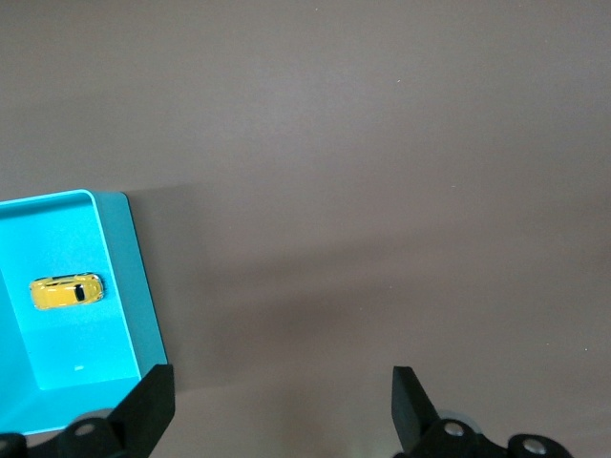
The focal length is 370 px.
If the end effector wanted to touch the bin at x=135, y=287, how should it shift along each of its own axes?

Move the gripper 9.6 in to the left, 2.0 in down and 14.6 in forward.

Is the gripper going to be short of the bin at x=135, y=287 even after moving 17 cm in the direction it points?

Yes.

